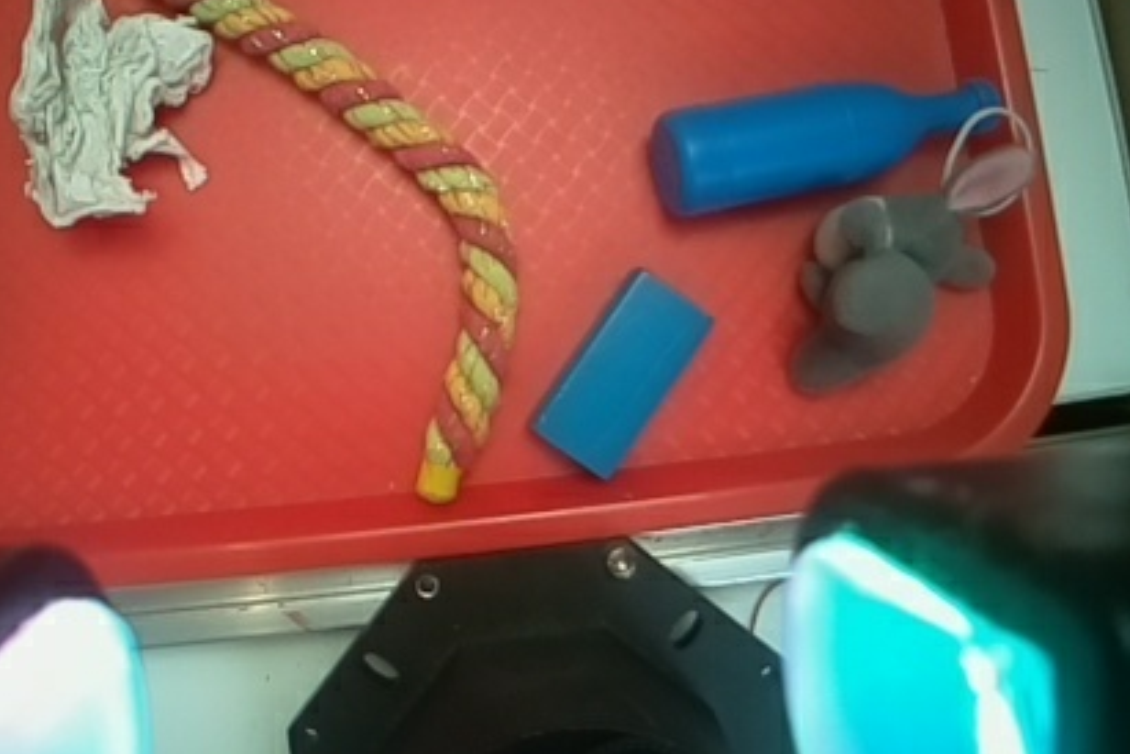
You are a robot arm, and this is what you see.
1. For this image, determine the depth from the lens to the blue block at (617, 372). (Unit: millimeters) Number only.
281
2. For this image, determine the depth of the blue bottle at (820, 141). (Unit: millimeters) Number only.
275
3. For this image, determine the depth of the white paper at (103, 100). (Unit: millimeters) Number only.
275
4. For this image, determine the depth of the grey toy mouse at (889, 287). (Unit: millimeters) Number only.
267
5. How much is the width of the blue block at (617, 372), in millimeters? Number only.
32
